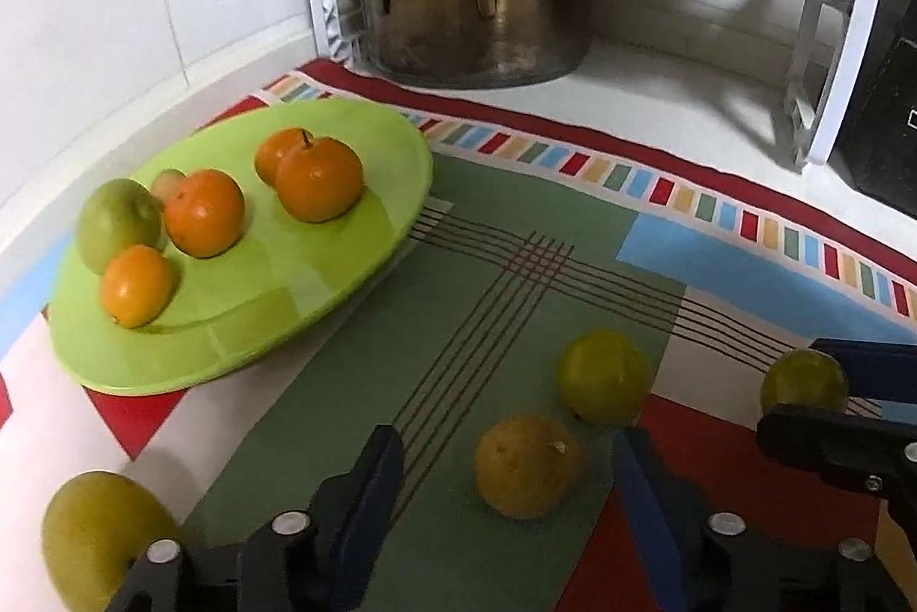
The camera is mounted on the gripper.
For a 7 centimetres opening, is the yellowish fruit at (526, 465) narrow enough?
yes

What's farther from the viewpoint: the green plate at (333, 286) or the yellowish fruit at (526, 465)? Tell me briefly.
Probably the green plate.

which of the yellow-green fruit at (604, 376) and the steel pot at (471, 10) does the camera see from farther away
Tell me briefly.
The steel pot is deeper.

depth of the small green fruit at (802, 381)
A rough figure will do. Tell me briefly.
I'd say 11 centimetres.

